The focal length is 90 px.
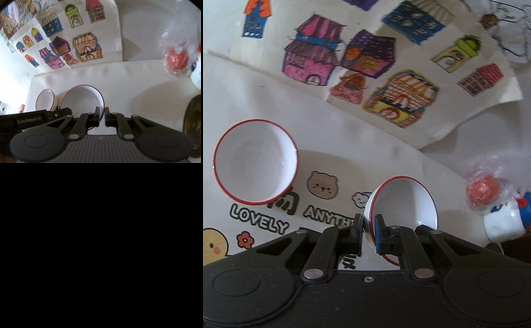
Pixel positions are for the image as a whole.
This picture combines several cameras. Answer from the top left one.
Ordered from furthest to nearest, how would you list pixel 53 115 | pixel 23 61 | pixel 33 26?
1. pixel 23 61
2. pixel 33 26
3. pixel 53 115

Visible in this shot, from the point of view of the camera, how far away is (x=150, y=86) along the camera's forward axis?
222mm

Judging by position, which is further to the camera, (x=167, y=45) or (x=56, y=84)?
(x=56, y=84)

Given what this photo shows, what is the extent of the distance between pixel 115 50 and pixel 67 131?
239 millimetres

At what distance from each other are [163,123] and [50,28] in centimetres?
36.9

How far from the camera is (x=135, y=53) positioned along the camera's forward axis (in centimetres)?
25.5

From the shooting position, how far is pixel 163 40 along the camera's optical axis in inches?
7.39

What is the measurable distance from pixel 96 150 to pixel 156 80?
24.5 centimetres

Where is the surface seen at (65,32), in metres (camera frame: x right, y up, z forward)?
(-0.096, 0.144, 0.201)

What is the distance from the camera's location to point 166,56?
0.21 metres

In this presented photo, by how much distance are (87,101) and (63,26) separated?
194 millimetres

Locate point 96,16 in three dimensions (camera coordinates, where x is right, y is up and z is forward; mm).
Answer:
(-11, 159, 166)

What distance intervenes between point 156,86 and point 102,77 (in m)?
0.16

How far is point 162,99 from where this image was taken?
0.642 ft

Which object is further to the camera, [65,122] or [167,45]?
[167,45]

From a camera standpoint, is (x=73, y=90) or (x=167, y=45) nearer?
(x=73, y=90)

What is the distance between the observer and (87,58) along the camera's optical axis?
0.28m

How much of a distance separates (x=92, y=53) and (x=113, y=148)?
0.849ft

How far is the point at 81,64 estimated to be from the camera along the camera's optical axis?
30.4cm

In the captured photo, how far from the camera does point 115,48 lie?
242mm

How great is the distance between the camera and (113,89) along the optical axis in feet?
0.81

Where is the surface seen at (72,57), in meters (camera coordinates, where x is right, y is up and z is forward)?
(-0.092, 0.096, 0.278)

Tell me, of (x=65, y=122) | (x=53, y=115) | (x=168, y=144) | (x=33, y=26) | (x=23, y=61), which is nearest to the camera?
(x=168, y=144)
